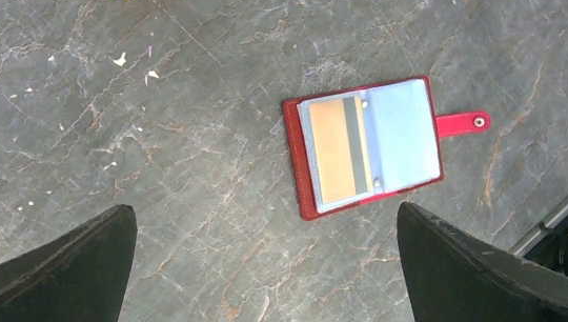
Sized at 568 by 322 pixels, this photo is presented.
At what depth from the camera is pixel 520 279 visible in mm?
85

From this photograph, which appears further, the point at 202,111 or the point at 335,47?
the point at 335,47

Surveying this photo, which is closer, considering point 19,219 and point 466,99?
point 19,219

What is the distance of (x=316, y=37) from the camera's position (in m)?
0.396

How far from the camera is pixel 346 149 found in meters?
0.399

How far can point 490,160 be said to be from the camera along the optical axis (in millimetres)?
487

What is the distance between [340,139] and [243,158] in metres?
0.087

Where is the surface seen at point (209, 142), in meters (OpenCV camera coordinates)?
(-0.059, -0.015, 0.358)

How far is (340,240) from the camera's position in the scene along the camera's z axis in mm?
410

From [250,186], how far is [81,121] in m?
0.138

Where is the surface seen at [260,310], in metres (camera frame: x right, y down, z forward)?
(-0.020, 0.124, 0.379)

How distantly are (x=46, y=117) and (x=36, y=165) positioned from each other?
0.034m

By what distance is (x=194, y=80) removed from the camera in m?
0.351

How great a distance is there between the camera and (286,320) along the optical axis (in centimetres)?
39.0

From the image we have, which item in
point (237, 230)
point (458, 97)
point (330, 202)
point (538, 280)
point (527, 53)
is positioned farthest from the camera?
point (527, 53)

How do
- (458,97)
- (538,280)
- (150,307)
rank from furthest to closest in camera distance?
1. (458,97)
2. (150,307)
3. (538,280)

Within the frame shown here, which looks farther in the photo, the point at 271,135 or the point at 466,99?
the point at 466,99

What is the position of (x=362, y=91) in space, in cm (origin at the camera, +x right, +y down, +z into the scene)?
(6.9, -6.2, 40.7)

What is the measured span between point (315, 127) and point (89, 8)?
19.5 cm

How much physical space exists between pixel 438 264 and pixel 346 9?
0.337 metres

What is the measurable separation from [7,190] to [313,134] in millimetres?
231

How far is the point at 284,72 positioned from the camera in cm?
38.3

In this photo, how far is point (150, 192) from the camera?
13.37 inches
